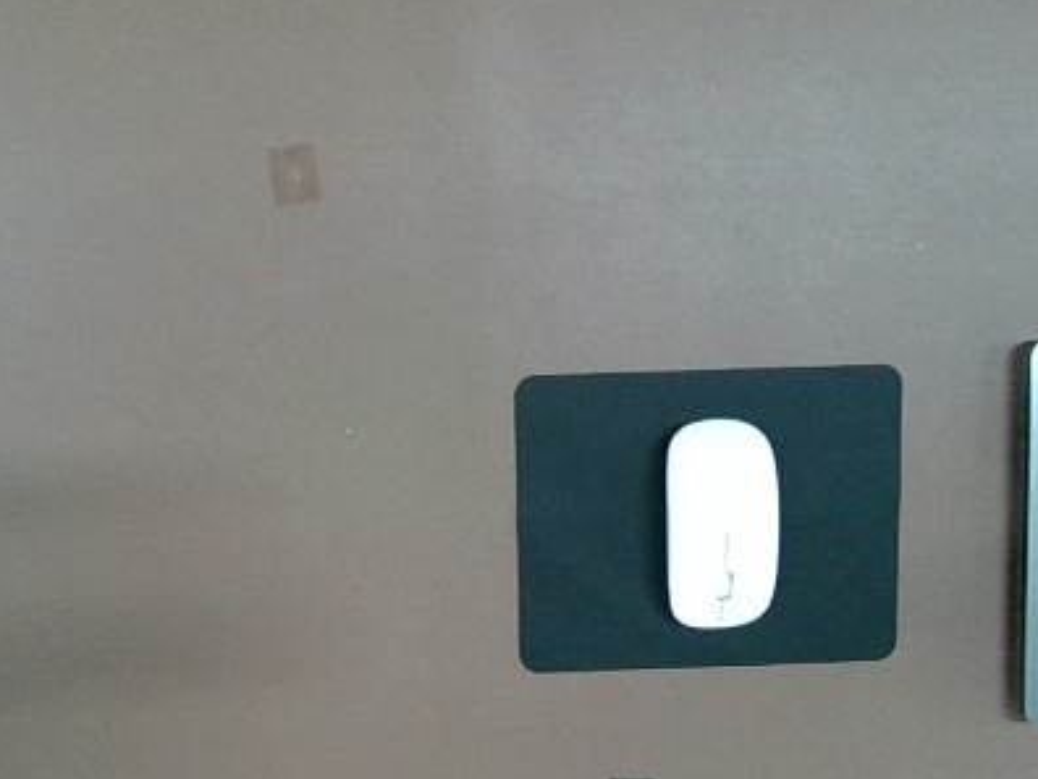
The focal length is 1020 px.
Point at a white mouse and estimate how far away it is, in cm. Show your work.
Pixel: (719, 473)
Opposite edges: (722, 420), (722, 628)
Apparent span = 628 - 420 = 208 px
Physical span ~ 11.0 cm
Distance = focal length * physical span / apparent span = 1020 * 11.0 / 208 = 53.9 cm
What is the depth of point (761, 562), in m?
0.533
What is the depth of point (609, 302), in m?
0.534
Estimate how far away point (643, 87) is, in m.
0.522
